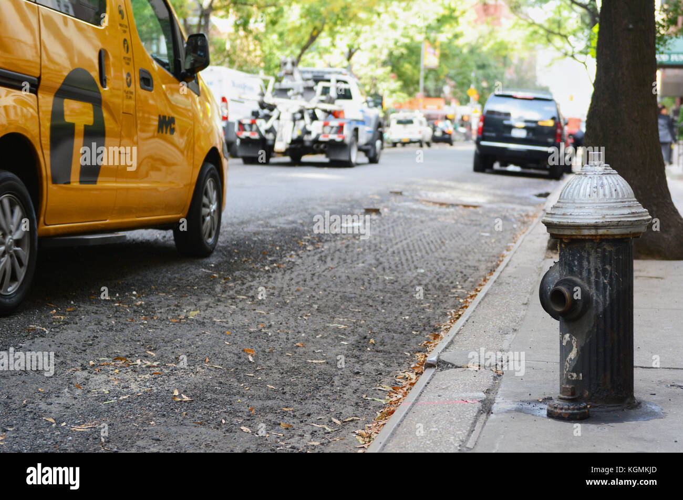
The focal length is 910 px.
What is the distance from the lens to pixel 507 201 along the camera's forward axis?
15656 mm

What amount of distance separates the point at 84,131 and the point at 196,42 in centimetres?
186

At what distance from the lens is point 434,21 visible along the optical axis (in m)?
52.0

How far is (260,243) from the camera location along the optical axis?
9086 mm

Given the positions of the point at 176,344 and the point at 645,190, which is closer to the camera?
the point at 176,344

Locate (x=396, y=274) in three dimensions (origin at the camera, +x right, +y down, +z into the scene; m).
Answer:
(0.48, 0.21, 7.89)

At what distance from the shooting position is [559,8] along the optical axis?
3728cm

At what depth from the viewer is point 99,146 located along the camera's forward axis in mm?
5914

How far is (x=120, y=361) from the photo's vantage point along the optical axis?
4766 mm

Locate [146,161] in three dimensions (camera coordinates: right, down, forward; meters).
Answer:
(-1.44, -0.65, 6.67)

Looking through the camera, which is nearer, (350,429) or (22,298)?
(350,429)

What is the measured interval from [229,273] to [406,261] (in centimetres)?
198

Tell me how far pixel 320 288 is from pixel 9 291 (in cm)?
251

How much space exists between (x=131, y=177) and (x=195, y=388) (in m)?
2.51

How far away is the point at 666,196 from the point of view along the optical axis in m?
8.45

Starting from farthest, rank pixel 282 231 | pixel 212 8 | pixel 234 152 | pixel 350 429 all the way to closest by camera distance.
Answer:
1. pixel 212 8
2. pixel 234 152
3. pixel 282 231
4. pixel 350 429

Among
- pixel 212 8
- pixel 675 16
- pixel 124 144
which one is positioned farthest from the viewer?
pixel 212 8

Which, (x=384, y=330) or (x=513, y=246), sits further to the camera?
(x=513, y=246)

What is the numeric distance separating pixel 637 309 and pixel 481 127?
16.1 metres

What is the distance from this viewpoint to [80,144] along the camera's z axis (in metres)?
5.70

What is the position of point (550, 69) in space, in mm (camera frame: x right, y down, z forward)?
(12526, -10809, 54406)

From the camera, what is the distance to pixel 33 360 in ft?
15.2

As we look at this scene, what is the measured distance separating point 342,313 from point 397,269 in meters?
1.92
